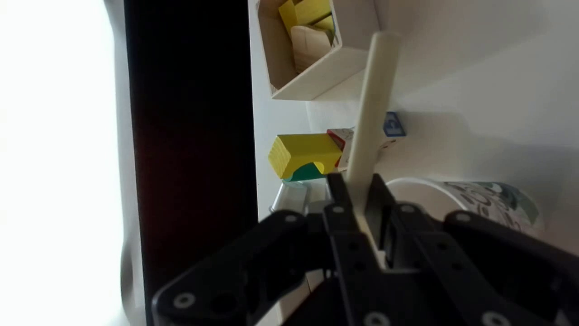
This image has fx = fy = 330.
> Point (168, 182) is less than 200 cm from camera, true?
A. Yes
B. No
A. Yes
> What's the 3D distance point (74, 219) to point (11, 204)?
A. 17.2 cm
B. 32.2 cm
A. 17.2 cm
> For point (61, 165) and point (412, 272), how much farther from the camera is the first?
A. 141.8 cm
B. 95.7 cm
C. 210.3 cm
B. 95.7 cm
